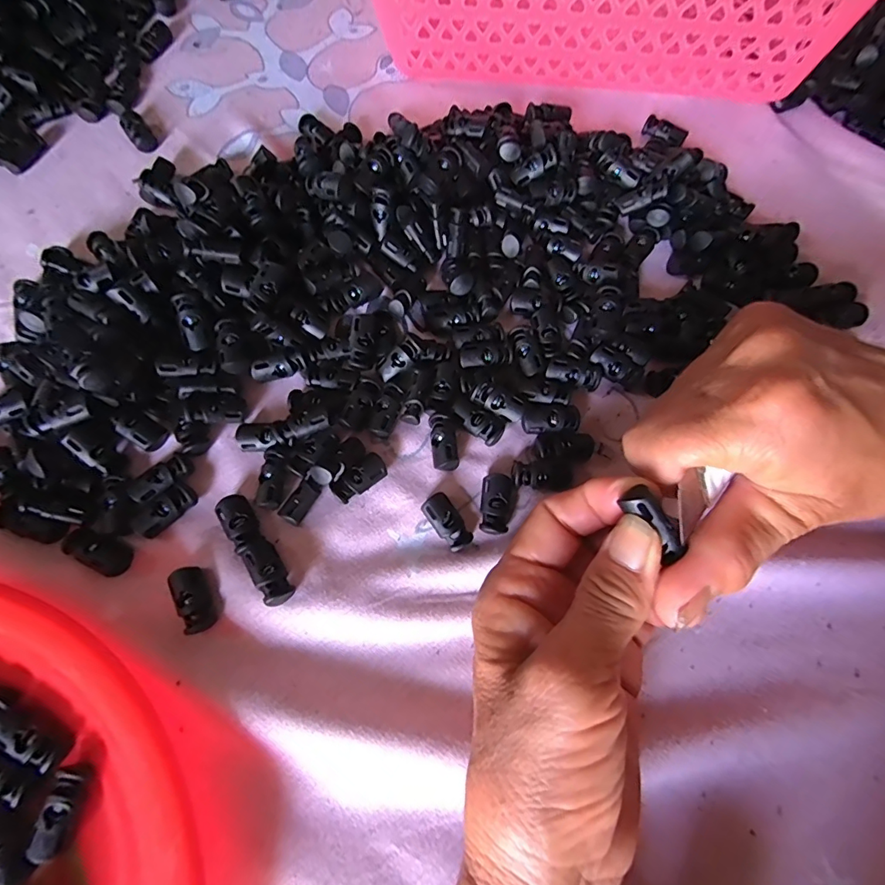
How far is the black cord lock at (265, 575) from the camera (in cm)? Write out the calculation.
Endpoints: (250, 540), (284, 603)
Physical size ≈ 3.1 cm
Apparent size = √((284 − 250)² + (603 − 540)²) = 72 px
Focal length ≈ 460 px
Distance from the camera = focal length × physical size ÷ apparent size = 460 × 3.1 ÷ 72 = 19.8 cm
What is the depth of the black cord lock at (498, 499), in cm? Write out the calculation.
Endpoints: (501, 473), (494, 534)
Physical size ≈ 3.0 cm
Apparent size = √((501 − 494)² + (534 − 473)²) = 61 px
Distance from the camera = focal length × physical size ÷ apparent size = 460 × 3.0 ÷ 61 = 22.6 cm
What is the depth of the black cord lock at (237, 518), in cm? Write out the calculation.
Endpoints: (225, 496), (251, 542)
Physical size ≈ 2.4 cm
Apparent size = √((251 − 225)² + (542 − 496)²) = 53 px
Distance from the camera = focal length × physical size ÷ apparent size = 460 × 2.4 ÷ 53 = 20.8 cm
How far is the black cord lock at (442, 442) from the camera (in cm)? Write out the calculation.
Endpoints: (441, 413), (446, 471)
Physical size ≈ 2.9 cm
Apparent size = √((446 − 441)² + (471 − 413)²) = 58 px
Distance from the camera = focal length × physical size ÷ apparent size = 460 × 2.9 ÷ 58 = 23.0 cm
